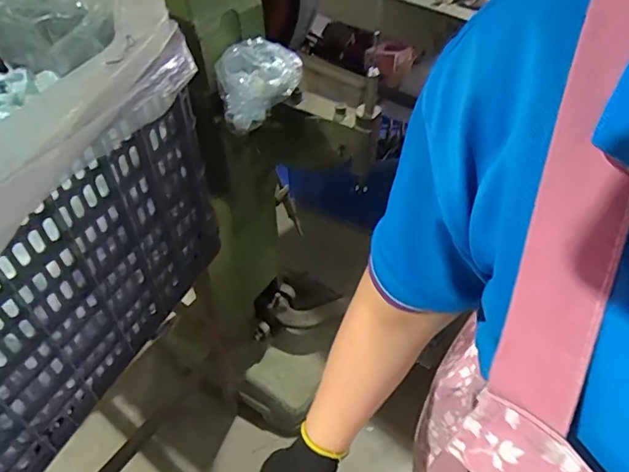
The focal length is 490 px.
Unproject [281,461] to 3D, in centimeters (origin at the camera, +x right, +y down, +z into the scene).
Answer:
(-3.6, 24.3, 52.3)

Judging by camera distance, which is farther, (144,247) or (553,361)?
(144,247)

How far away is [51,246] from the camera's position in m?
0.509

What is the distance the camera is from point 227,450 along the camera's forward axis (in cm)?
130.2

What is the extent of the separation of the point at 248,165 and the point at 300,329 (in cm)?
59.2

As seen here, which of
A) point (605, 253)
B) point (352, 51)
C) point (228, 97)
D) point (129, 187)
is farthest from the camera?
point (352, 51)

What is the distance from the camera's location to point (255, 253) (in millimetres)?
1304

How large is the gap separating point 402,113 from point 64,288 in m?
1.380

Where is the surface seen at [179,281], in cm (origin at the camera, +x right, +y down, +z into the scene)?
(-22.4, 7.6, 80.4)

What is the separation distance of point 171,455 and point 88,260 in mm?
818

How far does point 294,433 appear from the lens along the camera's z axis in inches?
52.02

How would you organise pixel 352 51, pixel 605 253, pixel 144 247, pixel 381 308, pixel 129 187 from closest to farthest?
pixel 605 253 < pixel 381 308 < pixel 129 187 < pixel 144 247 < pixel 352 51

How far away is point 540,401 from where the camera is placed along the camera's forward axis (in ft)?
0.669

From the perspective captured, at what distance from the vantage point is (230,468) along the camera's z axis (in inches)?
50.02

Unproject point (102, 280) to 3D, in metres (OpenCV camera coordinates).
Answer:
(-0.272, 0.057, 0.623)

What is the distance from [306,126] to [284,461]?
1.663ft

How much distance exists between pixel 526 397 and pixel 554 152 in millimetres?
103

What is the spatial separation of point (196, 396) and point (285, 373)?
0.266 metres

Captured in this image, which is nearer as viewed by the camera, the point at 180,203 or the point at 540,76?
the point at 540,76

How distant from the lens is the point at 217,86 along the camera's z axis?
0.815m

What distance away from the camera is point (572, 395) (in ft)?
0.643

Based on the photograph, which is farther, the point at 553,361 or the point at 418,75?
the point at 418,75

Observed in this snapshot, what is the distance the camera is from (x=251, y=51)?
2.653ft
